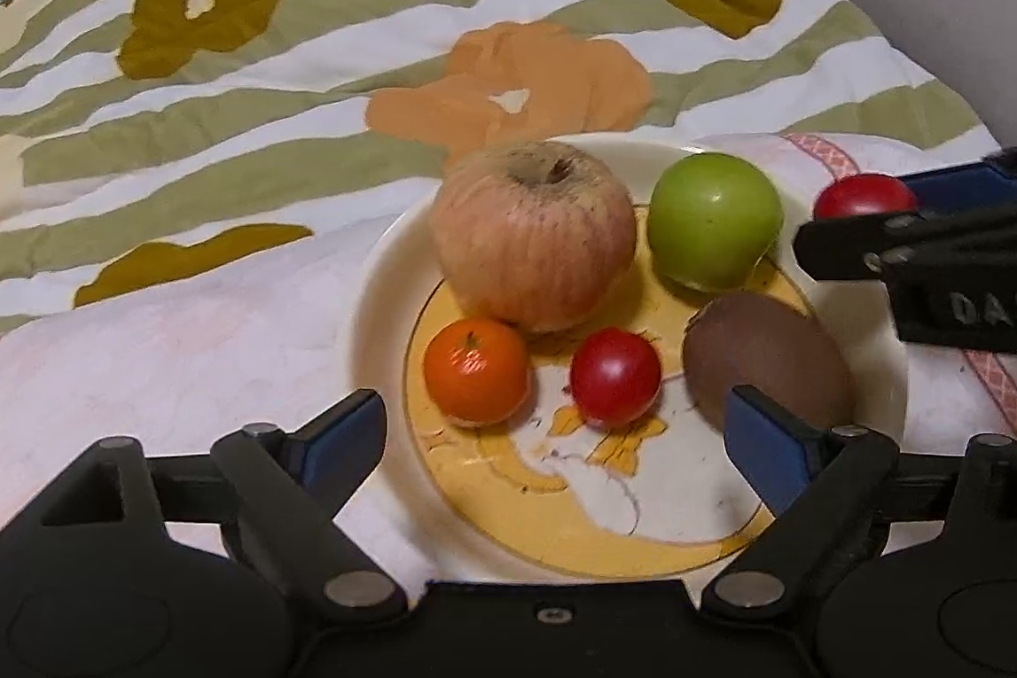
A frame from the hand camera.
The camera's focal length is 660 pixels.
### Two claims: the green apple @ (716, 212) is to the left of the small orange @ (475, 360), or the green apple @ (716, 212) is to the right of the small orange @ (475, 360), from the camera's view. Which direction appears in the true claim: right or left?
Right.

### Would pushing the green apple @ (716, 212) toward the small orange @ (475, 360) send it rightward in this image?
No.

